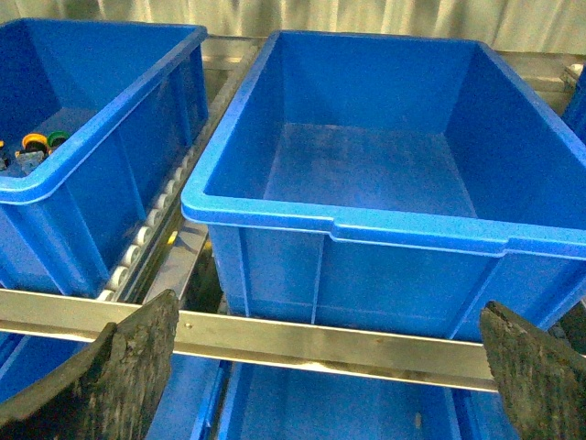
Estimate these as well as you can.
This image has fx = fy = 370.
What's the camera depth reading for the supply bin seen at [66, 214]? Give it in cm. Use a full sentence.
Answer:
From the lens, the supply bin seen at [66, 214] is about 33.4 centimeters away.
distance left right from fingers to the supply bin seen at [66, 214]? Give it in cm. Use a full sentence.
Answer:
The arm's lateral step to align the jaws with the supply bin seen at [66, 214] is 21.8 centimeters left.
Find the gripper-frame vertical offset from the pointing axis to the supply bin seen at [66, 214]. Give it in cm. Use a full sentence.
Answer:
The TCP, moving up or down in the gripper frame to center on the supply bin seen at [66, 214], needs to go 8.9 centimeters down.
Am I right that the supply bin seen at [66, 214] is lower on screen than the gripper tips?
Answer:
No.
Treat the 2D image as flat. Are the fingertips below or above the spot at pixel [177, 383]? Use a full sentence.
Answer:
In the 2D image, the fingertips are above the spot at pixel [177, 383].
